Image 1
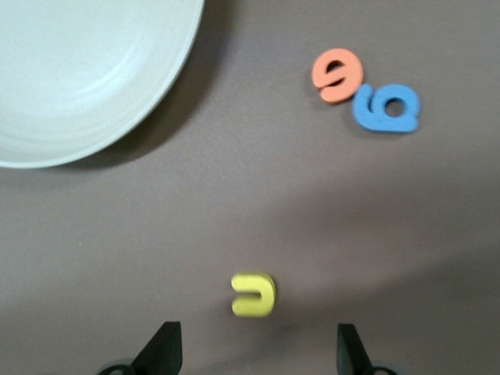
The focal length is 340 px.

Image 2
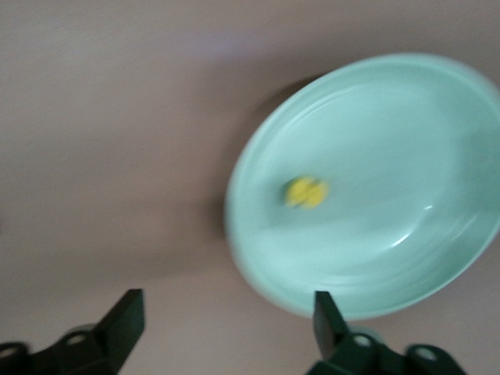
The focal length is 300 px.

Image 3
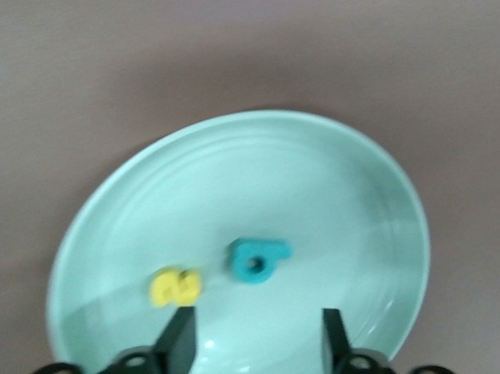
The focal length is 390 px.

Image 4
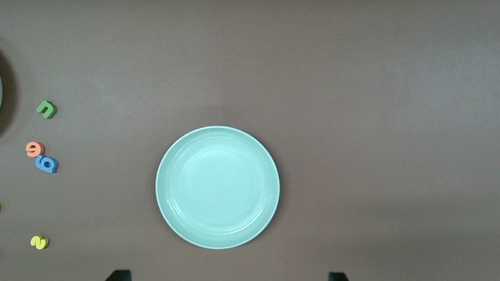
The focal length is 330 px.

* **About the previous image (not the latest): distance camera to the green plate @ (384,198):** 21.8 centimeters
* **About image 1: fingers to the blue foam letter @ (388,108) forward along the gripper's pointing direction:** 3.1 centimeters
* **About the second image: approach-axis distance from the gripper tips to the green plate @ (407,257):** 8.7 centimeters
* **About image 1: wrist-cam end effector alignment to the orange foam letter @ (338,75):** 3.9 centimeters to the right / 12.9 centimeters up
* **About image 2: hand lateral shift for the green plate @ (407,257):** 14.2 centimeters to the right
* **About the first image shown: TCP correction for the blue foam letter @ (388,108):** 6.7 centimeters to the right / 11.3 centimeters up
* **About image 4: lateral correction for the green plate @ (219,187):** left
